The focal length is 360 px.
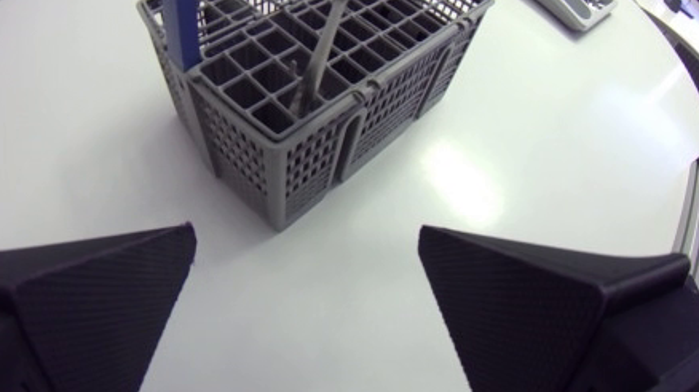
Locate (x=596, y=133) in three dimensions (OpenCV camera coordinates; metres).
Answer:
(0.303, -0.063, 0.362)

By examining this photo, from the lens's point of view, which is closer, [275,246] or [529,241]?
[275,246]

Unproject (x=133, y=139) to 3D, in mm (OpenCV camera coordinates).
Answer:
(-181, -43, 262)

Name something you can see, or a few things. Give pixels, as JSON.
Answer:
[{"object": "basket", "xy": [327, 86]}]

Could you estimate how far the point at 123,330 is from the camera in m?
0.07

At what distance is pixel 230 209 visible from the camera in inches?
10.01

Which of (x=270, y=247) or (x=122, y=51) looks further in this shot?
(x=122, y=51)

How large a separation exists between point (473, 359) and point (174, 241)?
0.09 m

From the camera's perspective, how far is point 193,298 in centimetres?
22.3

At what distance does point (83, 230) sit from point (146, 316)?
0.21 metres

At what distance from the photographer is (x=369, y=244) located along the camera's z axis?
0.859ft

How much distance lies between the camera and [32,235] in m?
0.21

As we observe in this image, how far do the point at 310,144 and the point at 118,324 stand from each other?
0.13 m

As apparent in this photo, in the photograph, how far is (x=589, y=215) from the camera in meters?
0.31

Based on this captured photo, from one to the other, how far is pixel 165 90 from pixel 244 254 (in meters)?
0.17

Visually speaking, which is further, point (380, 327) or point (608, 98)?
point (608, 98)

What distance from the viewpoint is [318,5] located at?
7.54 inches

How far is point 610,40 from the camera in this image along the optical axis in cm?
48.7
